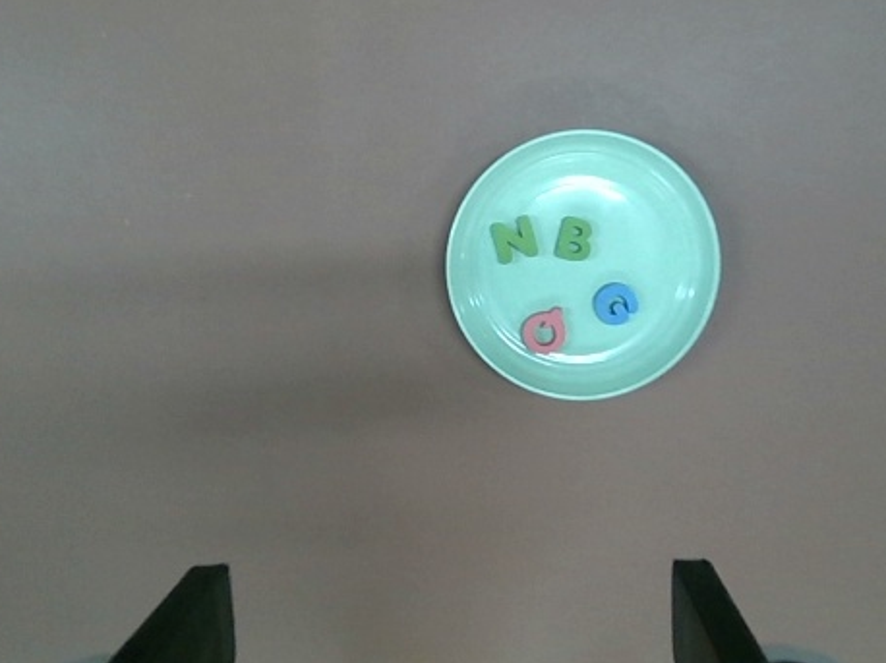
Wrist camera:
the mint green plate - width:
7.8 inches
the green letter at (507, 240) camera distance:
22.0 inches
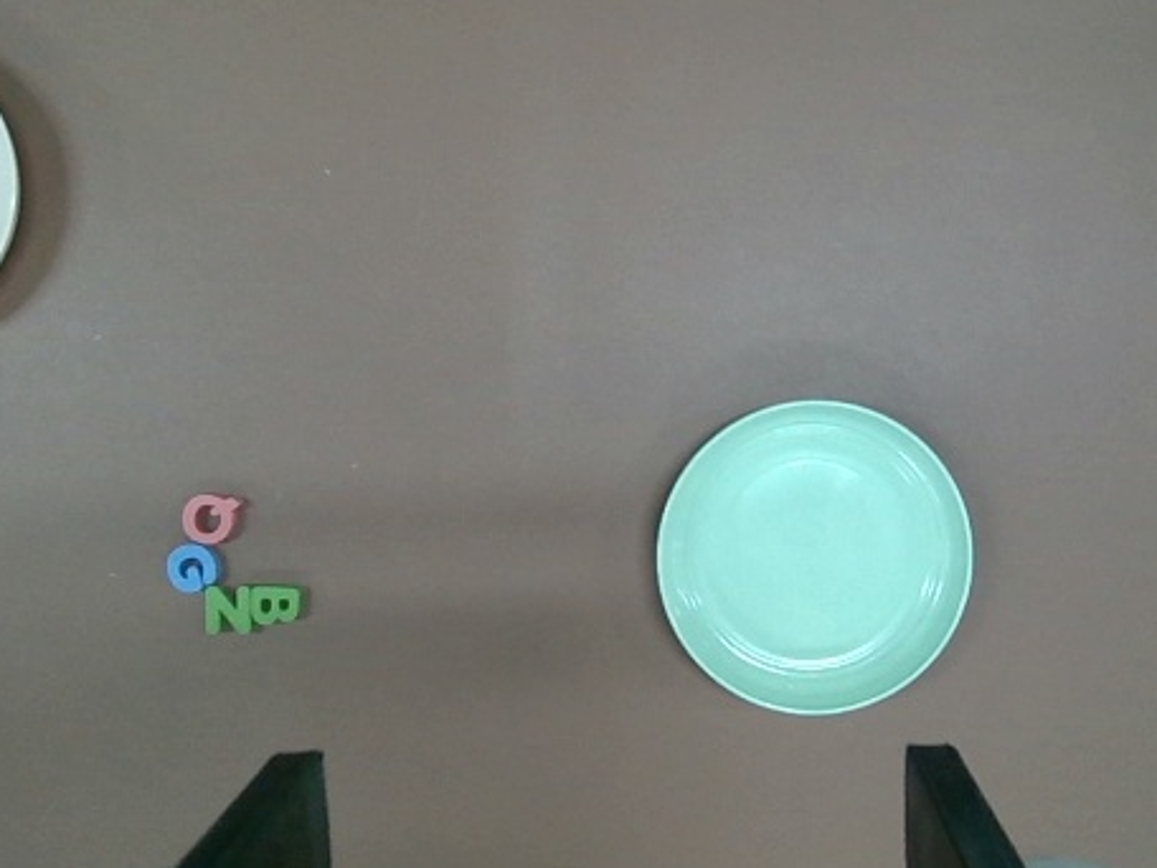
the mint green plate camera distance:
25.0 inches
